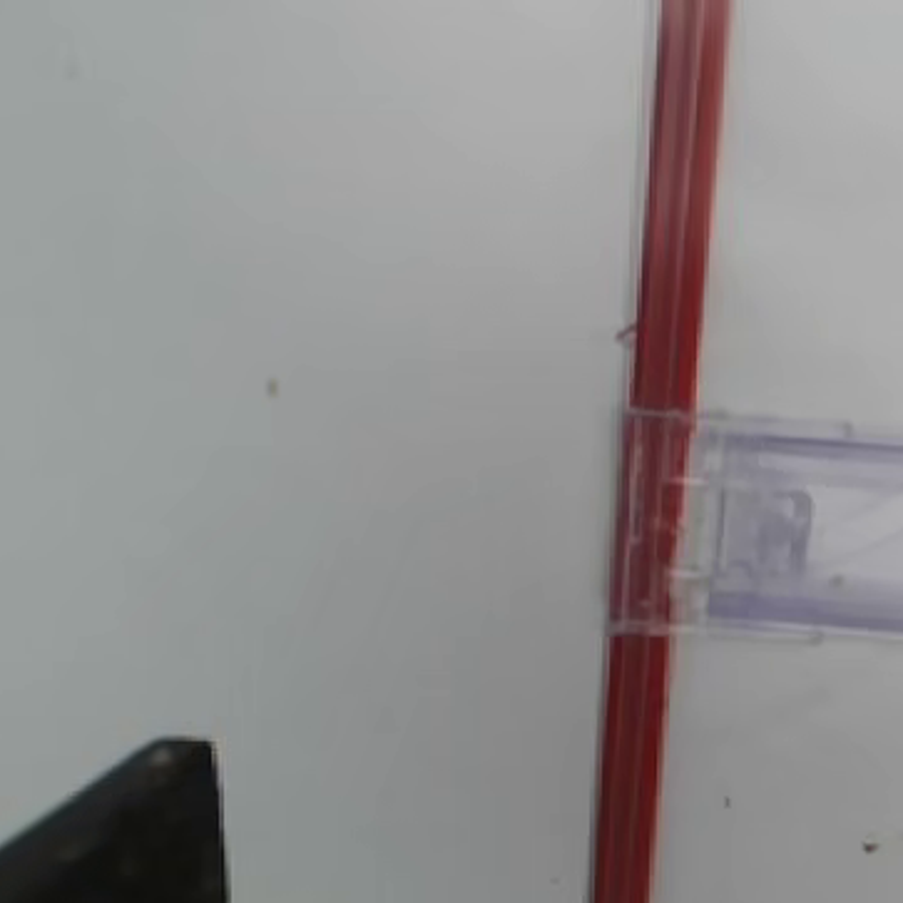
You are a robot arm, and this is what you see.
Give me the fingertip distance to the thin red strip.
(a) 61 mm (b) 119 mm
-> (b) 119 mm
